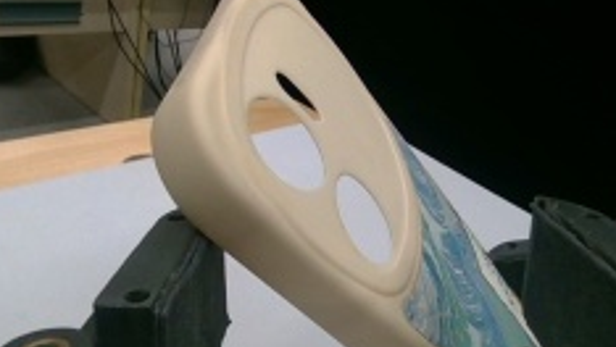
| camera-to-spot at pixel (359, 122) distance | 5.1 inches. |
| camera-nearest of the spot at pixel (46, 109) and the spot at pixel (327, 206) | The spot at pixel (327, 206). |
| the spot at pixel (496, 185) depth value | 52.0 inches. |
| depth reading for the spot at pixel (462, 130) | 53.9 inches. |
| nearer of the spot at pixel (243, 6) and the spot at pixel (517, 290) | The spot at pixel (243, 6). |
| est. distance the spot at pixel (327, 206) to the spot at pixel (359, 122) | 1.4 inches. |
